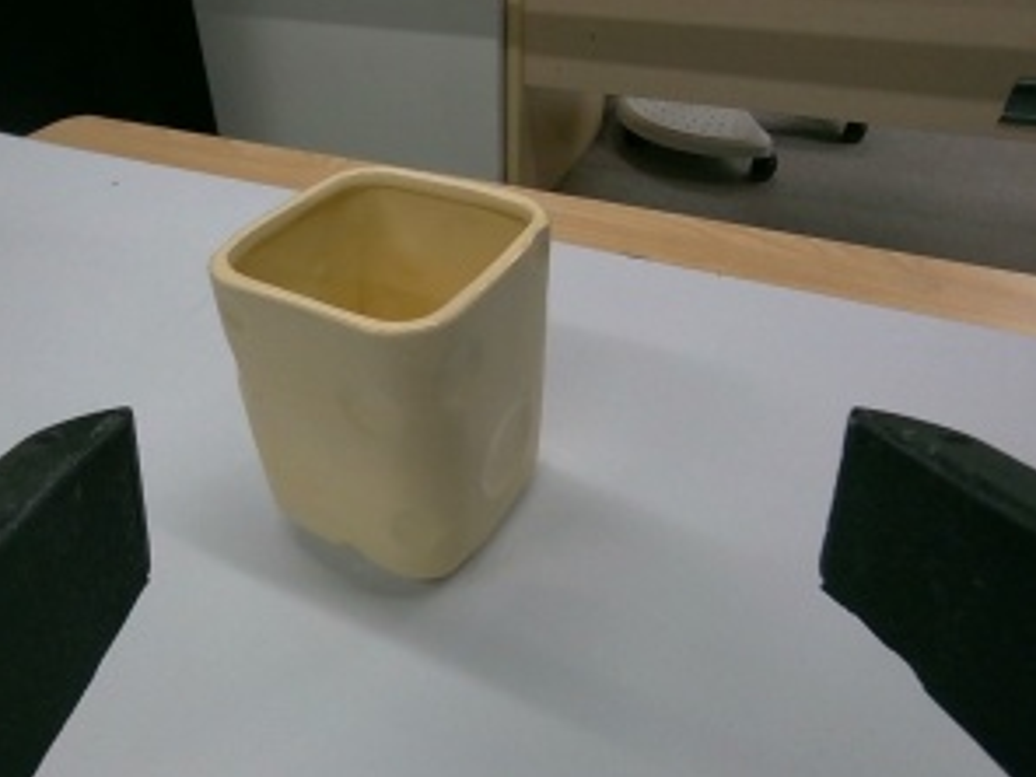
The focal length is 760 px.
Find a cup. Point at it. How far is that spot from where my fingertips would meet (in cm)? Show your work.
Where the fingertips would meet: at (474, 450), depth ≈ 11.2 cm
Cup: at (376, 281), depth ≈ 27.7 cm
Ahead = object depth - fingertip depth = 27.7 - 11.2 = 16.5 cm
Right of the fingertips ≈ -2.2 cm
Down from the fingertips ≈ -4.9 cm
Straight-line distance = sqrt(ahead^2 + right^2 + down^2) = sqrt(16.5^2 + (-2.2)^2 + (-4.9)^2) = 17.4 cm
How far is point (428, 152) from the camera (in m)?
1.589
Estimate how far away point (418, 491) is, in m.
0.219
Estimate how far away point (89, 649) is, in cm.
7.9
